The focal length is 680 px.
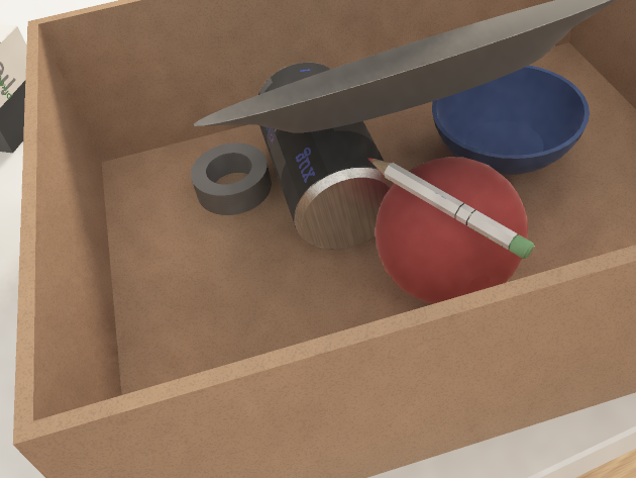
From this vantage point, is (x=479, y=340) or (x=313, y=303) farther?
(x=313, y=303)

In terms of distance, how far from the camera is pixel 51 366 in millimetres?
278

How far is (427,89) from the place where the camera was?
27.8cm

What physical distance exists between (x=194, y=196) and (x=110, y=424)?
25.7 centimetres

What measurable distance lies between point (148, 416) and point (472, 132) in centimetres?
33.0

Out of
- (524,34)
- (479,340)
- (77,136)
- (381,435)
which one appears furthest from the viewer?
(77,136)

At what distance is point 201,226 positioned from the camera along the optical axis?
462mm

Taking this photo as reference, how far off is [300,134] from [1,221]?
0.234 metres

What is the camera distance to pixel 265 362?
0.248 meters

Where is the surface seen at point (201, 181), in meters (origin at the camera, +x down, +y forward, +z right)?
(-0.039, 0.464, -0.079)

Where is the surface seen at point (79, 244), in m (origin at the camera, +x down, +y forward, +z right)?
(0.003, 0.379, -0.133)

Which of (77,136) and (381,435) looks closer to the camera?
(381,435)

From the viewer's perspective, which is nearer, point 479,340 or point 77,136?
point 479,340

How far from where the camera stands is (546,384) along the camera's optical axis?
1.041 feet

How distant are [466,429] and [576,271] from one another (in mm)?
109

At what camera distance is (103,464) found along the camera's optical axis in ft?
0.859

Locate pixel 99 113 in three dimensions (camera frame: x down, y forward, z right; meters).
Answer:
(-0.090, 0.488, -0.156)

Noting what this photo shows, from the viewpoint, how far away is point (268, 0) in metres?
0.462

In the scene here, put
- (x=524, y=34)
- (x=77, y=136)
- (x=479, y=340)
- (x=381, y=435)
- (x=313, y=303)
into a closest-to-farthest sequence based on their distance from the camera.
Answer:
(x=524, y=34) < (x=479, y=340) < (x=381, y=435) < (x=313, y=303) < (x=77, y=136)

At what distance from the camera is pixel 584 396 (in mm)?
339

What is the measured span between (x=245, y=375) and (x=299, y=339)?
149 mm

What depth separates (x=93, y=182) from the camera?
466 millimetres

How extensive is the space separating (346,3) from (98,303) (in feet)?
0.869
